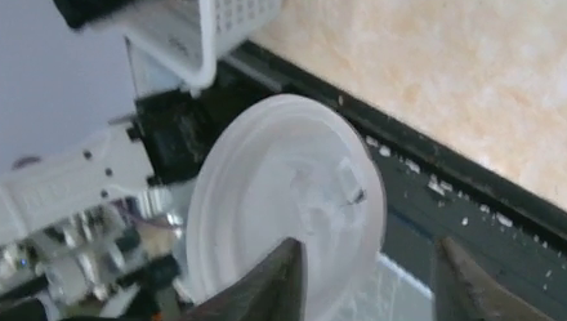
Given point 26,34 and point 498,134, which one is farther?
point 26,34

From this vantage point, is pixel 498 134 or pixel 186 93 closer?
pixel 498 134

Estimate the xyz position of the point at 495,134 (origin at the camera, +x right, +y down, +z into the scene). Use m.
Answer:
(0.152, -0.019, 0.382)

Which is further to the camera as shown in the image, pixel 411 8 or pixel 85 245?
pixel 85 245

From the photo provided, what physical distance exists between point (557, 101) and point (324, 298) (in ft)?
0.76

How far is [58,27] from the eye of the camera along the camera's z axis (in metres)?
0.79

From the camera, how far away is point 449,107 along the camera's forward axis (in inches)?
16.06

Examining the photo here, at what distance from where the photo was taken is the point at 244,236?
0.737 feet

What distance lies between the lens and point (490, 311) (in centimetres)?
8.8

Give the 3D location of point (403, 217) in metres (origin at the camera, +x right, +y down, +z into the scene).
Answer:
(0.110, 0.052, 0.498)

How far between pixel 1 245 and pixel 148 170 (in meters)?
0.13

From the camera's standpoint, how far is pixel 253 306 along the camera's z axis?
95mm

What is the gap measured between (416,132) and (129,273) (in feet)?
2.32

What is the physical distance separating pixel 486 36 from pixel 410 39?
0.07 meters

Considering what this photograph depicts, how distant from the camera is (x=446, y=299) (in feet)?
0.36

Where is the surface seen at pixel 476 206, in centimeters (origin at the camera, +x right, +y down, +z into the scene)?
(15.2, 3.7, 42.2)

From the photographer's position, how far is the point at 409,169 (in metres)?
0.47

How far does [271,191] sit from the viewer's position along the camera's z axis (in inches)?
8.48

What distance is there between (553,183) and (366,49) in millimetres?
188

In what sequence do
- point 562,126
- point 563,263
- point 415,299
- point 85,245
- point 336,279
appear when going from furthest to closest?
1. point 85,245
2. point 415,299
3. point 563,263
4. point 562,126
5. point 336,279

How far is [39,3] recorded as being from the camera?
0.76 metres

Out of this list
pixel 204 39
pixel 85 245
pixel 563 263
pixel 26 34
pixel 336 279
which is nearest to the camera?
pixel 336 279

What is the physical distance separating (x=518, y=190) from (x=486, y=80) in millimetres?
85
